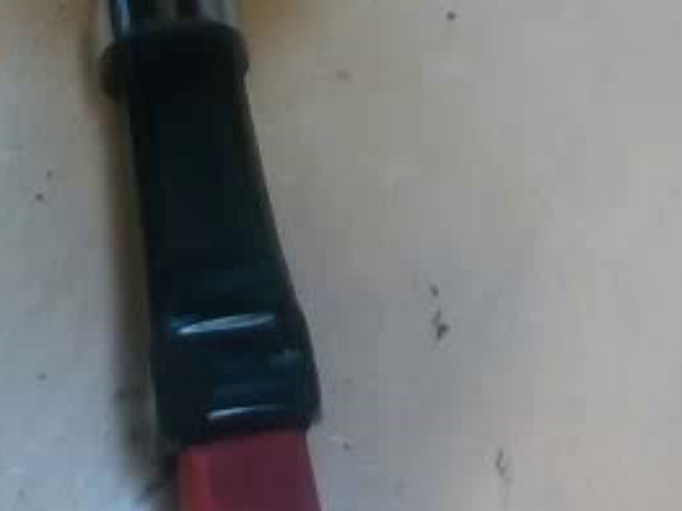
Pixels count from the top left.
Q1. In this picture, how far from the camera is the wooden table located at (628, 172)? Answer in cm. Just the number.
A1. 29.9

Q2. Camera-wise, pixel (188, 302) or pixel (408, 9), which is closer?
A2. pixel (188, 302)

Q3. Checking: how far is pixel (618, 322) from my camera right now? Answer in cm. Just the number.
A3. 28.8

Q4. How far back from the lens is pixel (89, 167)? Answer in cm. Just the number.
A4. 27.7

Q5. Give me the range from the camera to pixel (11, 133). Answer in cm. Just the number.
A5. 27.6

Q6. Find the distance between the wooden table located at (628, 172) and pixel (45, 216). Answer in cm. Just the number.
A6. 10.9

